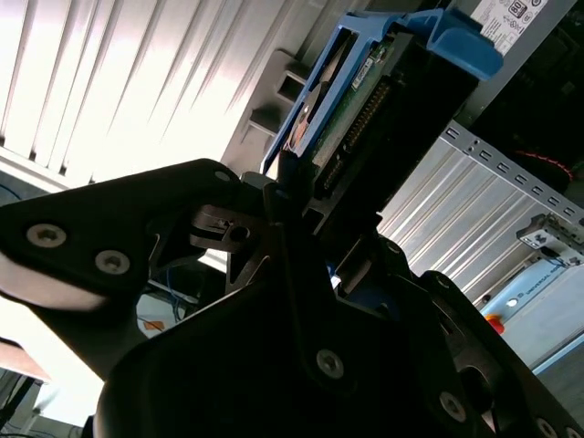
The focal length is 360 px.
Between the surface at (x=471, y=335) and the surface at (x=276, y=75), which is nearer the lens?
1) the surface at (x=276, y=75)
2) the surface at (x=471, y=335)
Answer:
2) the surface at (x=471, y=335)
Between the surface at (x=375, y=133) and the surface at (x=551, y=36), which is nearer the lens?
1) the surface at (x=551, y=36)
2) the surface at (x=375, y=133)
Answer:
2) the surface at (x=375, y=133)
Between the surface at (x=45, y=299) and the surface at (x=568, y=283), which is nearer the lens?
1) the surface at (x=45, y=299)
2) the surface at (x=568, y=283)
Answer:
1) the surface at (x=45, y=299)
Based on this photo, what's the distance between the surface at (x=551, y=36) and the surface at (x=276, y=75)?
1) 23.1 inches
2) 44.1 inches
3) 12.1 inches
4) 6.4 inches
Answer:
3) 12.1 inches
For the log: distance between the surface at (x=375, y=133) and the surface at (x=471, y=335)?
1) 2.7 inches
2) 4.6 inches
Answer:
1) 2.7 inches
From the camera, how far is the surface at (x=222, y=113)?
1) 36.3 inches
2) 18.1 inches
Answer:
2) 18.1 inches
How far apart, point to point, are the surface at (x=45, y=299) and the surface at (x=222, y=113)?
1) 6.9 inches
2) 10.7 inches
3) 16.5 inches
Answer:
3) 16.5 inches
